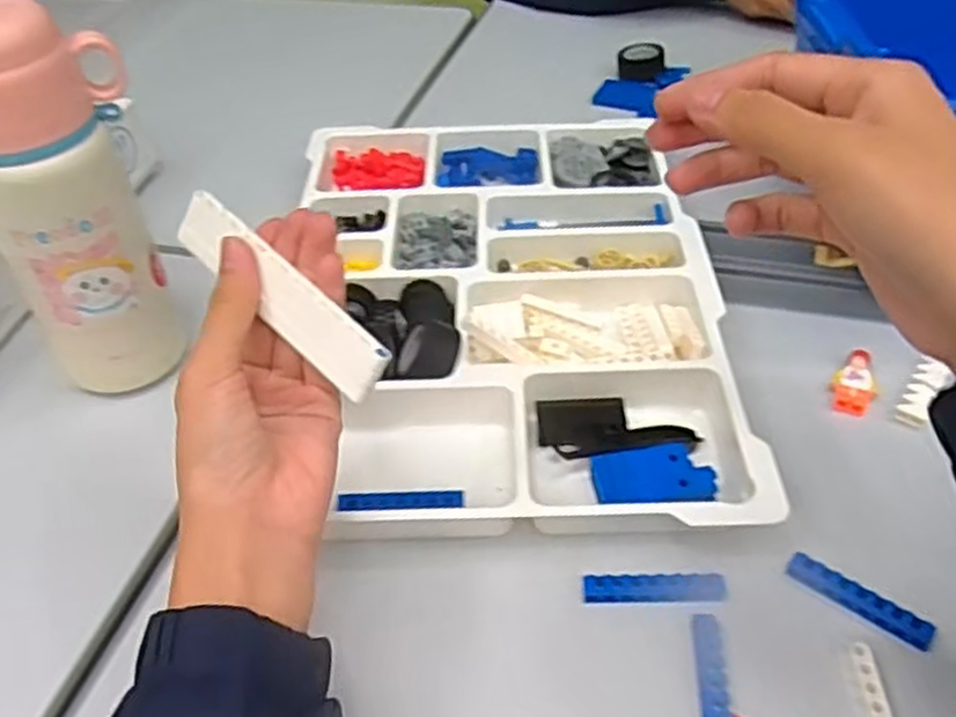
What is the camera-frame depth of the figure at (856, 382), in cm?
47.2
